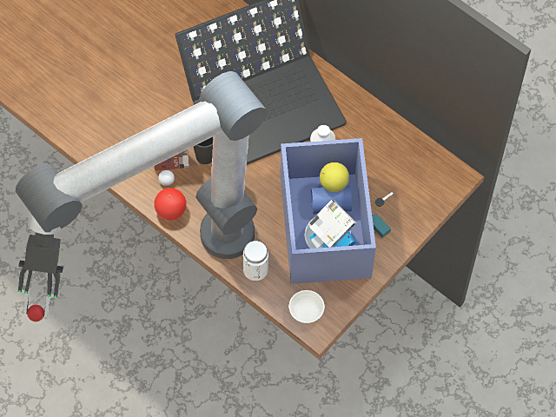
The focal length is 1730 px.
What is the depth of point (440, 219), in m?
4.329
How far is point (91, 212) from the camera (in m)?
5.297
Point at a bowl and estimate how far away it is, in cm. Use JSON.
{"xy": [307, 307], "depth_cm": 421.0}
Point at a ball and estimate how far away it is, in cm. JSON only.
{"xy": [166, 177], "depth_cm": 433.0}
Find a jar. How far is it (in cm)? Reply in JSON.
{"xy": [255, 261], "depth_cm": 414.8}
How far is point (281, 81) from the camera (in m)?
4.493
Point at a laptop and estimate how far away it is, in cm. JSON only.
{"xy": [266, 68], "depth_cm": 449.7}
